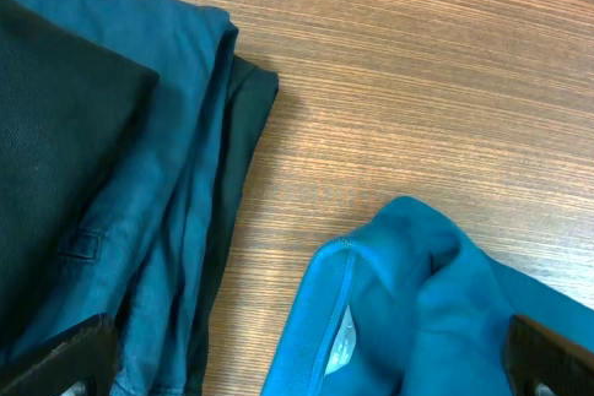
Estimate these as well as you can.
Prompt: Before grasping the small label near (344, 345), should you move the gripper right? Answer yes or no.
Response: Yes.

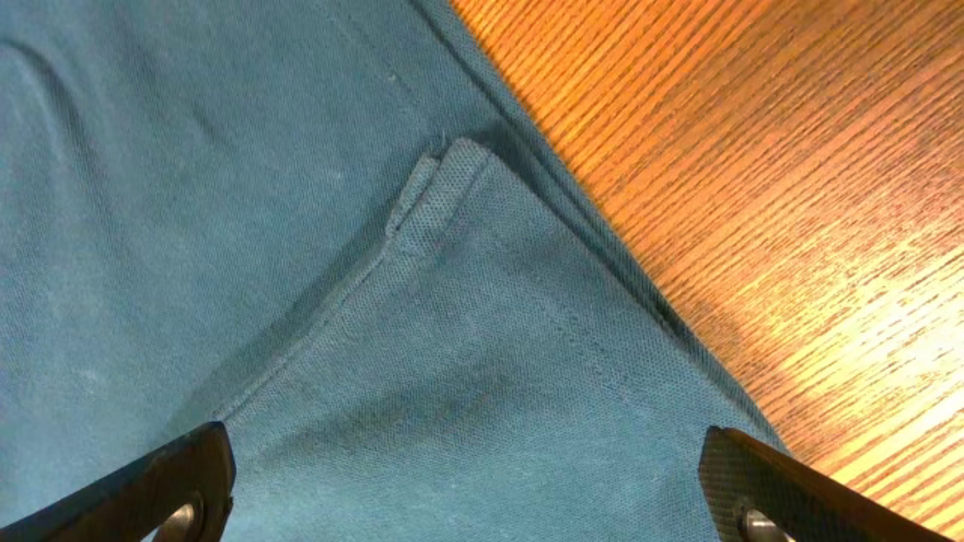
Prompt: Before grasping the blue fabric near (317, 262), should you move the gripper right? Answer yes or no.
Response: No.

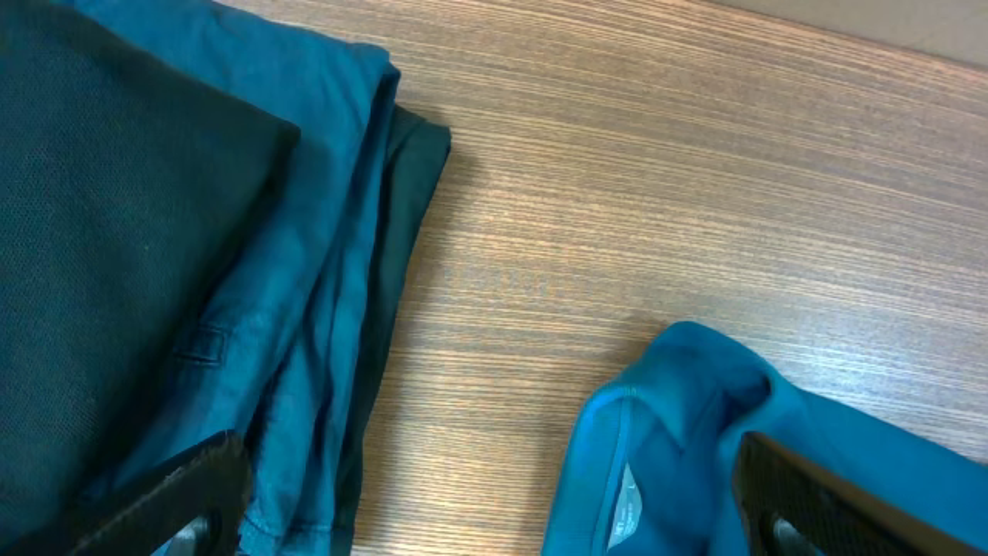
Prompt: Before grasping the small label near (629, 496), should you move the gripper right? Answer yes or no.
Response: Yes.

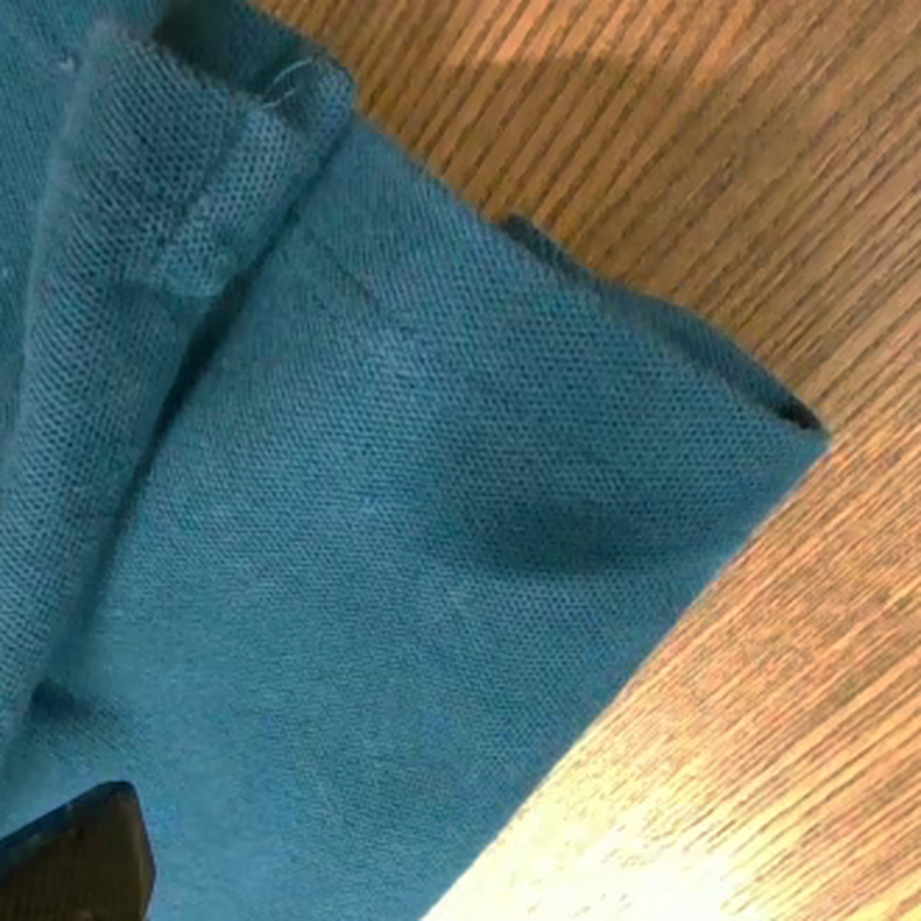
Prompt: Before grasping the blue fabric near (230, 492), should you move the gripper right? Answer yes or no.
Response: No.

